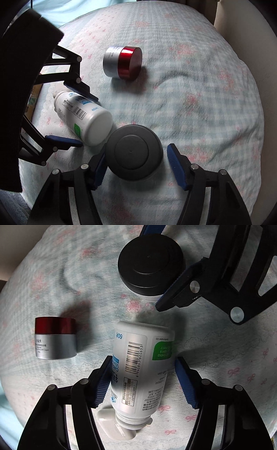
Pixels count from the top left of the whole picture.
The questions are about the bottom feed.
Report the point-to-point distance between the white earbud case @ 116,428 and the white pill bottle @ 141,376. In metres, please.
0.103 m

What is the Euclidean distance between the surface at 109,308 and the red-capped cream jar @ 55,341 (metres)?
0.064 m

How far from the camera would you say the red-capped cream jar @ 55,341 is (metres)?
0.093 m

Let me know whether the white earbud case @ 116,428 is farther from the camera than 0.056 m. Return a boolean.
true

